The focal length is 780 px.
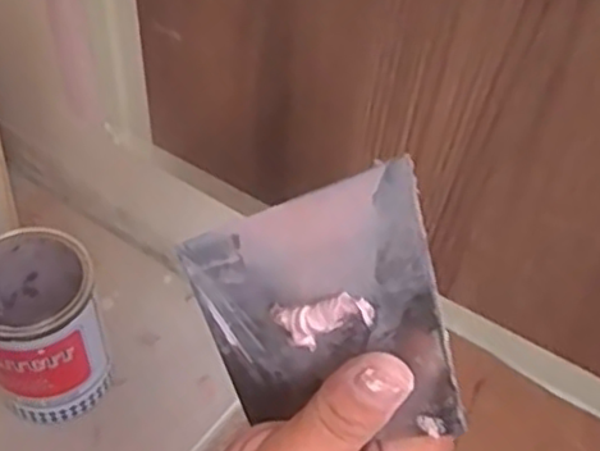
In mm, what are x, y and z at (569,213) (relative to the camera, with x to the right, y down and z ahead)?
(102, -4, 325)

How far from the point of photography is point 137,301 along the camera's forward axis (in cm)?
111.2

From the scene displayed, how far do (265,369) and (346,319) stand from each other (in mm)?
49

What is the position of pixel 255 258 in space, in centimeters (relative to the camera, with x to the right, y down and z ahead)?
(-1.9, 1.3, 30.7)

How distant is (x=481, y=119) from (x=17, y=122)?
91.3 centimetres

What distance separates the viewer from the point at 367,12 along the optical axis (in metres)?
0.32

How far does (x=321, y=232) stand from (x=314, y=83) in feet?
0.34

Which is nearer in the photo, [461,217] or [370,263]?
[370,263]

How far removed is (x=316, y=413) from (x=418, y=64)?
143mm

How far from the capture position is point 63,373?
2.993 feet

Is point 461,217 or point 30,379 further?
point 30,379

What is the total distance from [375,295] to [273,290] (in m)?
0.05

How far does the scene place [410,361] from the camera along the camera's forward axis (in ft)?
0.88

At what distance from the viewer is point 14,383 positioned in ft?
2.95

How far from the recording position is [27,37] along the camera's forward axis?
3.288ft

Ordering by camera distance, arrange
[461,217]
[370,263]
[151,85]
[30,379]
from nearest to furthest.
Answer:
[370,263] → [461,217] → [151,85] → [30,379]

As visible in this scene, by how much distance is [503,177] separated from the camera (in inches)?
13.12

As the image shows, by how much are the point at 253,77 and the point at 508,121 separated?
125 millimetres

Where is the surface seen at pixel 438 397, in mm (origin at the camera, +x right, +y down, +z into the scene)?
(43, 56, 263)

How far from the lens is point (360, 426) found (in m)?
0.27

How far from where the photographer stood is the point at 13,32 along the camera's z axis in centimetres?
99.1

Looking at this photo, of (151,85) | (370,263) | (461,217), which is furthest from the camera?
(151,85)

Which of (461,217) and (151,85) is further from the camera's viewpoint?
(151,85)
